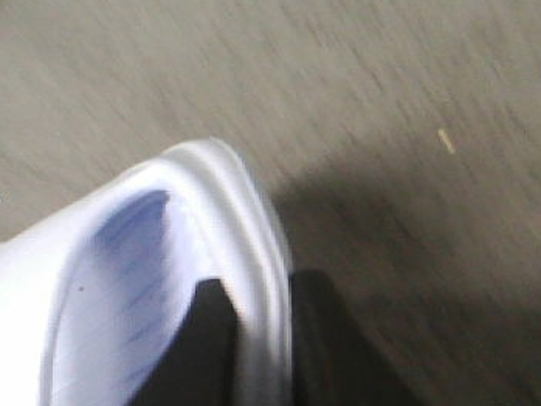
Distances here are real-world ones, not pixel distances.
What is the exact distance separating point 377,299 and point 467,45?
76mm

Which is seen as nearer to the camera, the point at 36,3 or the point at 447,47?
the point at 447,47

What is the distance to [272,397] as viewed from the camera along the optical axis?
0.094m

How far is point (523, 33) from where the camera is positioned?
0.204 meters

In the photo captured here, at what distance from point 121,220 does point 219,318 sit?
0.238ft

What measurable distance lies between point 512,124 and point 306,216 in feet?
0.230

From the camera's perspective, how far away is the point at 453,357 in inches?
7.52

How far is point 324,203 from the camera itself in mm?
235

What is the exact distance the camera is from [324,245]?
0.229 m

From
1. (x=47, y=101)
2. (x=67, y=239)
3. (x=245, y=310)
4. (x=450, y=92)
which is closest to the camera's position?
(x=245, y=310)

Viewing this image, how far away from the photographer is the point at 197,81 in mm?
299

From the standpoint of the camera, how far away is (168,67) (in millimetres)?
317

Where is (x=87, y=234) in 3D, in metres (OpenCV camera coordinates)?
(-0.038, 0.007, 0.160)

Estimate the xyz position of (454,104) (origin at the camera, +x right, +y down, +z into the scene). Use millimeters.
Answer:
(52, -28, 212)

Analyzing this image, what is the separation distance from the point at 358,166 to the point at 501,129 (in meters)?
0.046

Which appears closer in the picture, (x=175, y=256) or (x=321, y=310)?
(x=321, y=310)

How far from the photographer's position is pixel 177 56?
0.314 metres

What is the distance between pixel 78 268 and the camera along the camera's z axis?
0.165 m

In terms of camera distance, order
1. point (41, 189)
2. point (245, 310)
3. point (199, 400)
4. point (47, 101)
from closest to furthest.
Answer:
point (199, 400), point (245, 310), point (41, 189), point (47, 101)

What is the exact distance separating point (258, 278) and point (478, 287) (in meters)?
0.100

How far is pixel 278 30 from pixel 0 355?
0.539 ft

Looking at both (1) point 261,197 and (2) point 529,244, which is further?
(2) point 529,244

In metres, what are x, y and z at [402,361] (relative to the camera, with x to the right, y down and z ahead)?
(0.034, 0.040, 0.200)
